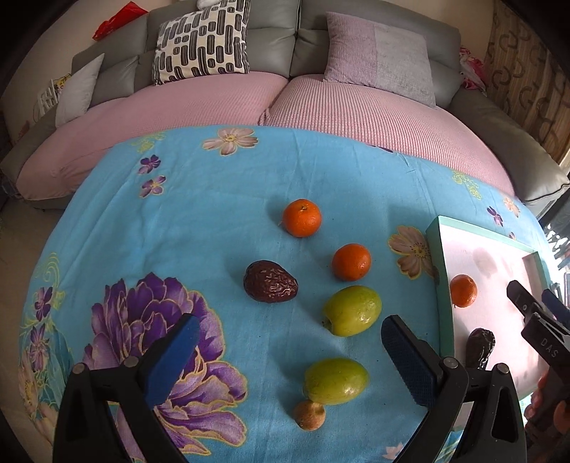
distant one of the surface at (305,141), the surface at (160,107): the surface at (160,107)
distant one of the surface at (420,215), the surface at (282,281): the surface at (420,215)
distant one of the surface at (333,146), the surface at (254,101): the surface at (254,101)
